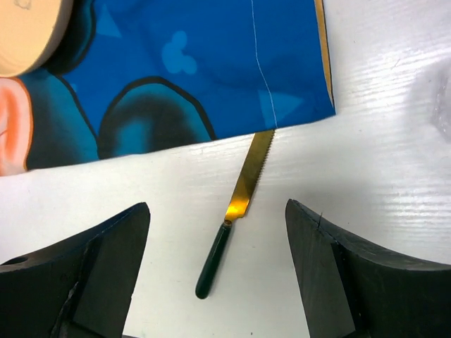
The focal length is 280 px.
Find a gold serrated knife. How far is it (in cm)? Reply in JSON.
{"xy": [254, 162], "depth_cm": 22.6}
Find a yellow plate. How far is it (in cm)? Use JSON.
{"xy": [33, 24], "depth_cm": 31.0}
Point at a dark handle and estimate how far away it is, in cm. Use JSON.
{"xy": [212, 263], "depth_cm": 25.1}
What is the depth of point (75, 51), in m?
0.293
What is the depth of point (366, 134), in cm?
18.9
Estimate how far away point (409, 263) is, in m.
0.065
